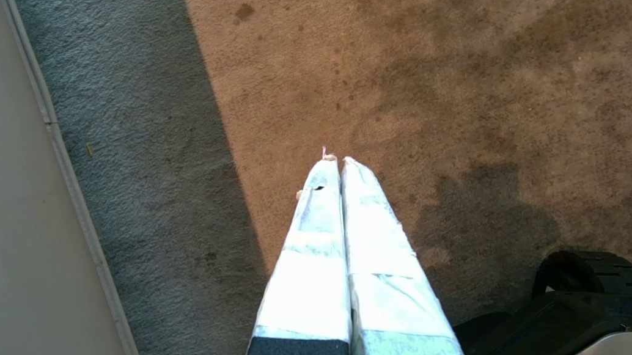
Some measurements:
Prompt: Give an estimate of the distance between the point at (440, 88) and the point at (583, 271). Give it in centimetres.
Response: Approximately 27.6 cm.

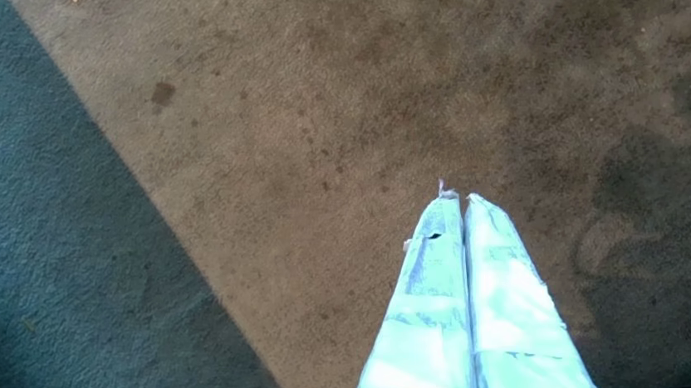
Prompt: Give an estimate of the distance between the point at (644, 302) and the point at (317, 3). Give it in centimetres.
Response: Approximately 41.0 cm.

